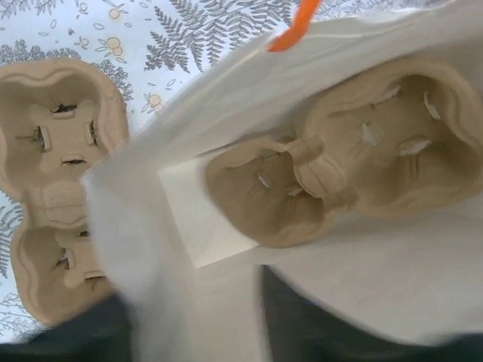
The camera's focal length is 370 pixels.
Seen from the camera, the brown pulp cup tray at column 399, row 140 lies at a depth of 0.263 metres.
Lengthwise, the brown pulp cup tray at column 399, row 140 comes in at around 0.214 metres.
